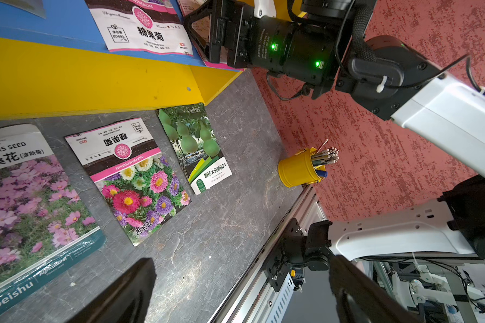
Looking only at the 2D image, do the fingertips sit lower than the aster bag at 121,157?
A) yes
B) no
A

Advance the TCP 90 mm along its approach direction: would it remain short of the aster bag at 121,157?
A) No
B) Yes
B

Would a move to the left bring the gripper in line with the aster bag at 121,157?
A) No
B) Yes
B

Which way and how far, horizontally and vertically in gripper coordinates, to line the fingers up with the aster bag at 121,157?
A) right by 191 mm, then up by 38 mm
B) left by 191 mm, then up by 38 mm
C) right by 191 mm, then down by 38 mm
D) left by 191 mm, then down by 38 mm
D

